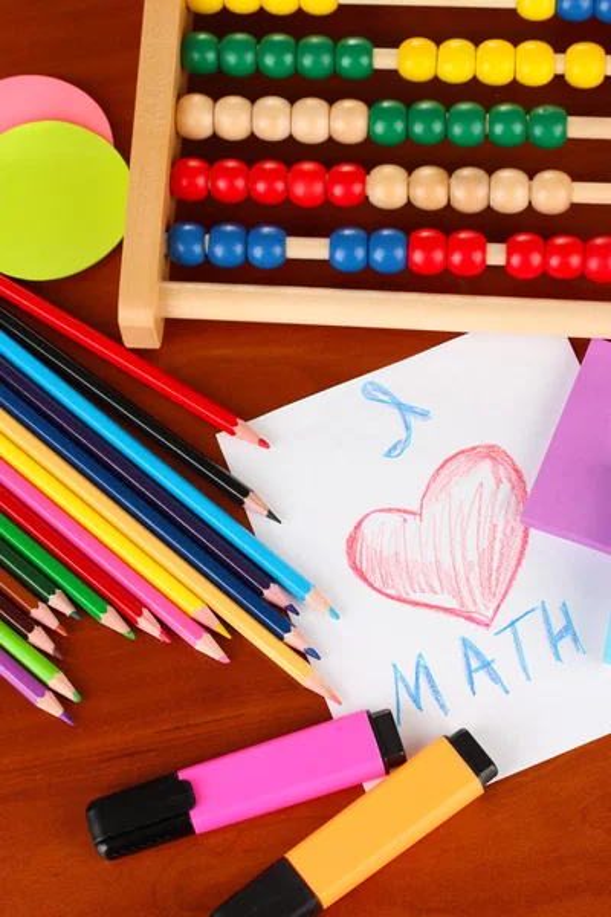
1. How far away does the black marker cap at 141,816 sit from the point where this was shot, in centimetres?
61.0 cm
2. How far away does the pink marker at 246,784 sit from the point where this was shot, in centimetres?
61.5 cm
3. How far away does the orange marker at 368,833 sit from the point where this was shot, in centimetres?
60.2 cm
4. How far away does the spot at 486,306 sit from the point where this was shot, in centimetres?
66.3 cm
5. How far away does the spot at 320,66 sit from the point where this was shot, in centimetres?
68.2 cm
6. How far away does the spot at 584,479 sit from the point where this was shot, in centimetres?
65.2 cm
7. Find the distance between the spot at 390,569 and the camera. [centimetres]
65.0 cm
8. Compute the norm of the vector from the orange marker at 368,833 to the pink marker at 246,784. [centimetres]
4.6 cm
